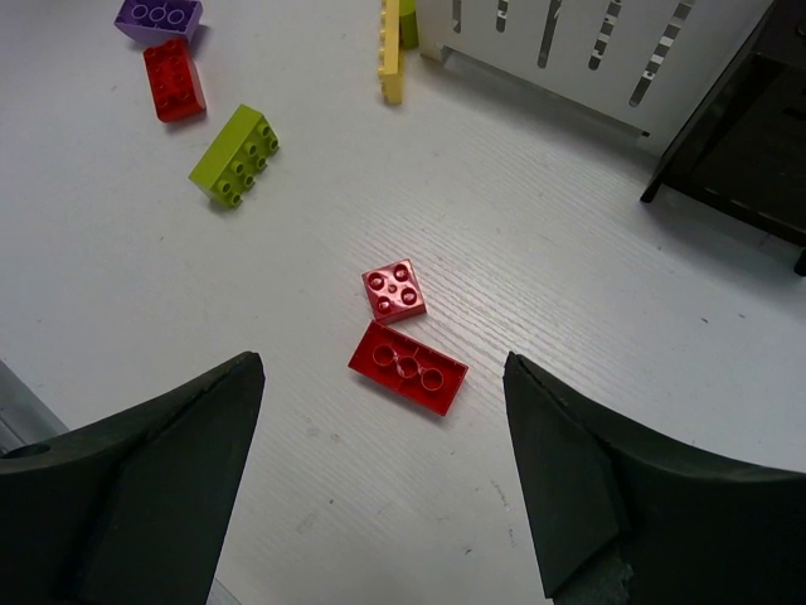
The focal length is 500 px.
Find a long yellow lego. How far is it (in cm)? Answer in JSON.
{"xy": [391, 72], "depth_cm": 33.0}
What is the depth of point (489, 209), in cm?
33.1
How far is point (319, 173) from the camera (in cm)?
35.1
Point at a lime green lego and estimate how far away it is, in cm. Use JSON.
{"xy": [224, 170], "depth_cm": 32.6}
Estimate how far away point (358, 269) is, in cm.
33.0
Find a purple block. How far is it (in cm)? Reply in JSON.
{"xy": [149, 22], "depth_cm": 38.6}
